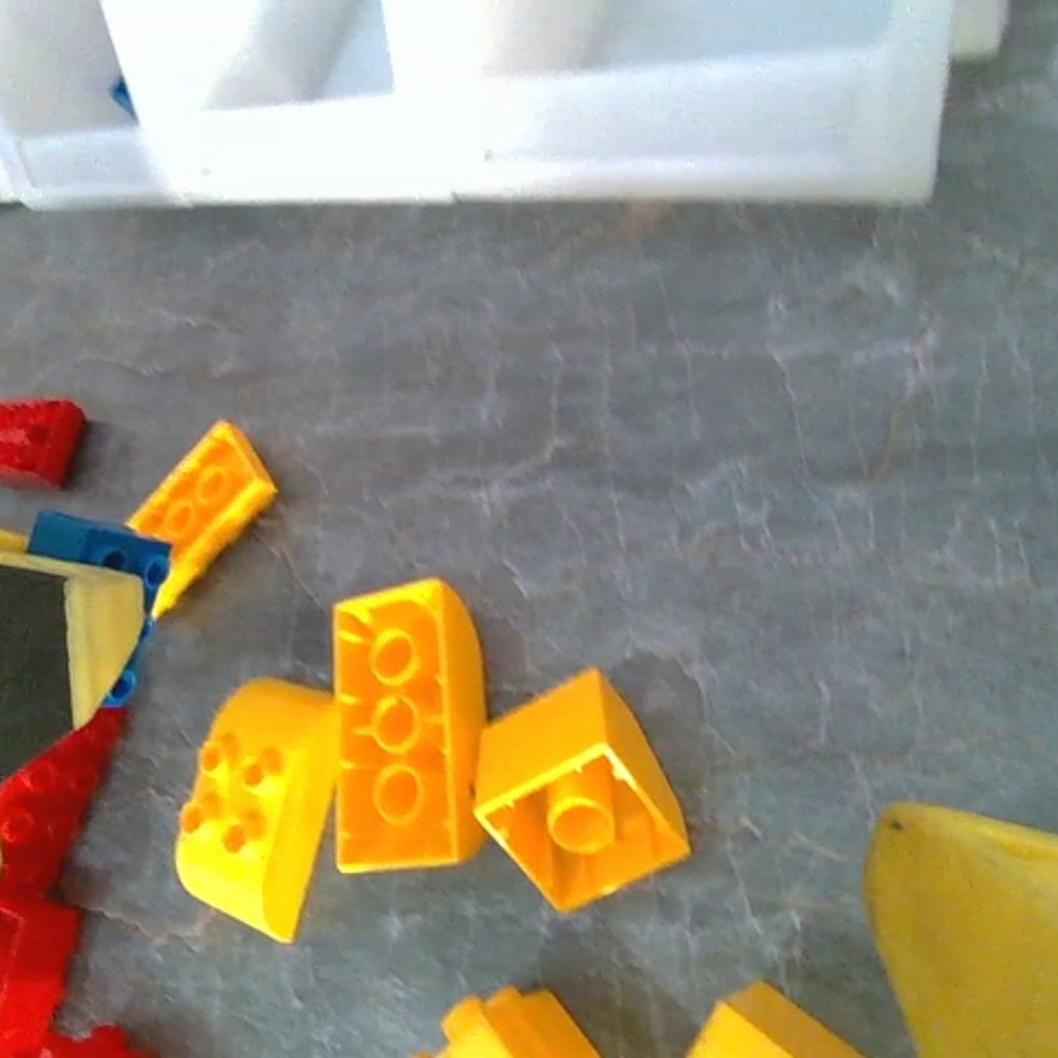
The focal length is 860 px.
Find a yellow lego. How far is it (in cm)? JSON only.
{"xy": [576, 799], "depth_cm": 17.0}
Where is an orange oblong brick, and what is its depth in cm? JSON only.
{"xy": [217, 486], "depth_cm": 27.9}
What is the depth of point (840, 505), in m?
0.185
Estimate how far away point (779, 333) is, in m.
0.205
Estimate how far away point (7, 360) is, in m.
0.404
